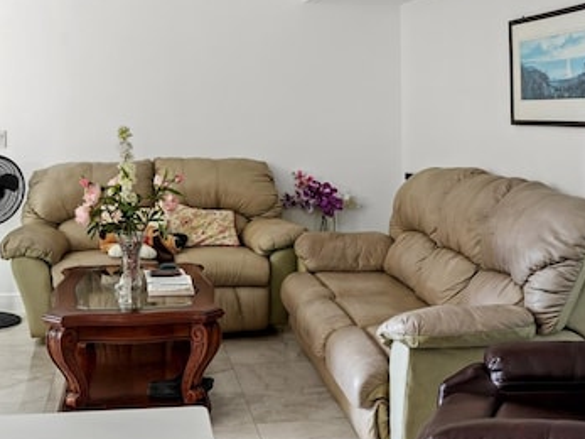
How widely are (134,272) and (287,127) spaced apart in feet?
8.23

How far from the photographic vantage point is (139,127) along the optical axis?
6254 mm

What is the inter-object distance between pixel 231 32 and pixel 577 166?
3.04m

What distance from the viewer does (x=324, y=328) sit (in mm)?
4047

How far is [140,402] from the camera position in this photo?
4095 mm

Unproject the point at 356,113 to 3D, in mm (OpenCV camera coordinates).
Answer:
(443, -728, 6521)

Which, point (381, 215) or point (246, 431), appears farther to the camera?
point (381, 215)

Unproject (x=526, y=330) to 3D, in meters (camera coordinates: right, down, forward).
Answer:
(0.82, 0.39, 3.34)

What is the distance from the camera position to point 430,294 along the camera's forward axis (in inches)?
171

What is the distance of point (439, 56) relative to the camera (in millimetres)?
5762

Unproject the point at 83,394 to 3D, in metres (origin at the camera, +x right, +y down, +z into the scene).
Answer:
(-0.86, 0.71, 3.94)

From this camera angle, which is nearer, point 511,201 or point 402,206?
point 511,201

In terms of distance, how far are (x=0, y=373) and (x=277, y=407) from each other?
4.77 ft

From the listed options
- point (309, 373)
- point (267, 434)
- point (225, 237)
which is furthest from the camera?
point (225, 237)

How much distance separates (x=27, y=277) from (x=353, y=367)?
233 centimetres

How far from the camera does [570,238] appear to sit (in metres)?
3.42

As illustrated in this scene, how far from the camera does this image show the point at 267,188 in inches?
238

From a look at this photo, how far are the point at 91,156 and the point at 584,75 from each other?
3444 millimetres

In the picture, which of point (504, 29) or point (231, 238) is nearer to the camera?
point (504, 29)

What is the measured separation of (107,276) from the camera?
4659mm

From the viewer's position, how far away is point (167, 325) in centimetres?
391

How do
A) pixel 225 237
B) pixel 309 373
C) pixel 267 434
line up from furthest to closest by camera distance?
pixel 225 237
pixel 309 373
pixel 267 434

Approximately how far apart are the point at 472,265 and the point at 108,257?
2203 mm
